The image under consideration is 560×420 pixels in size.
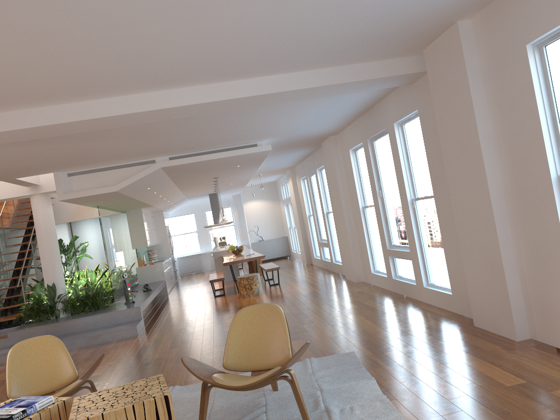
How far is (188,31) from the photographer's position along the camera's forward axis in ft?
11.2

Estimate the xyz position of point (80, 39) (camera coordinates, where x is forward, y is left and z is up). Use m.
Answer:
(3.21, 1.32, 1.13)

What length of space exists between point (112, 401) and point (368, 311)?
4059 mm

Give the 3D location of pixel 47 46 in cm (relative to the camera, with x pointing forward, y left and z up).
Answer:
(324, 155, 109)

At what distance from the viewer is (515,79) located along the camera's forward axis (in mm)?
3763

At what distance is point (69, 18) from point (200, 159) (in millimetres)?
4881

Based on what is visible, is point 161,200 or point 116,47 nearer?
point 116,47

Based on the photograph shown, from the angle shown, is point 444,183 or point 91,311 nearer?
point 444,183

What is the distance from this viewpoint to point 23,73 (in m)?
3.62

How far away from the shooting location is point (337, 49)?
436 centimetres

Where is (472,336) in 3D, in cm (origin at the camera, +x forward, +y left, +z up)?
(449, -179, -117)

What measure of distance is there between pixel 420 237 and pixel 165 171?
442 cm

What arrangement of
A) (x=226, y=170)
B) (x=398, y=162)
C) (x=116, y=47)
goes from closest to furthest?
(x=116, y=47) → (x=398, y=162) → (x=226, y=170)

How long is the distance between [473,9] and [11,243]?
10702mm

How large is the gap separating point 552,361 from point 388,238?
3.79m

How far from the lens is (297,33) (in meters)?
3.80

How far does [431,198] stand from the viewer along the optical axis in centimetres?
571

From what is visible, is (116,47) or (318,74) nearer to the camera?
(116,47)

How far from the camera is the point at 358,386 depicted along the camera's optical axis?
12.3 feet

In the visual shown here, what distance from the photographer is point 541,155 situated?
3635 millimetres

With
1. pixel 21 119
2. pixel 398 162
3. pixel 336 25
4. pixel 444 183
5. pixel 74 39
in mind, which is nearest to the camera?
pixel 74 39

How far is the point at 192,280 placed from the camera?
15.0 m

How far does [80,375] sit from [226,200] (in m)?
12.3
